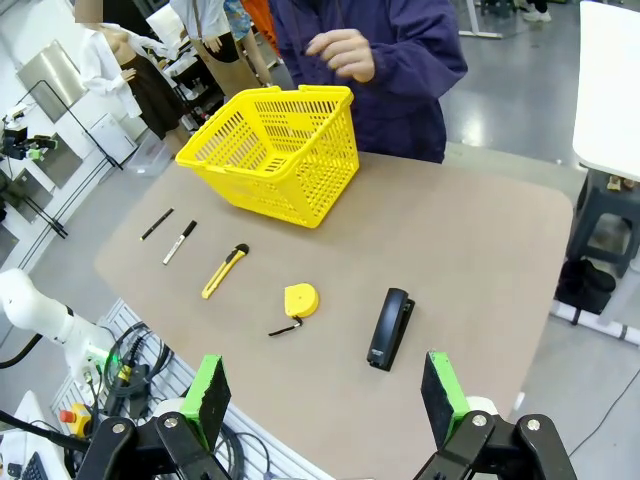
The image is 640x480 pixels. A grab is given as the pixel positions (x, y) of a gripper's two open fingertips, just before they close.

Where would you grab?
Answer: [[371, 321], [411, 340]]

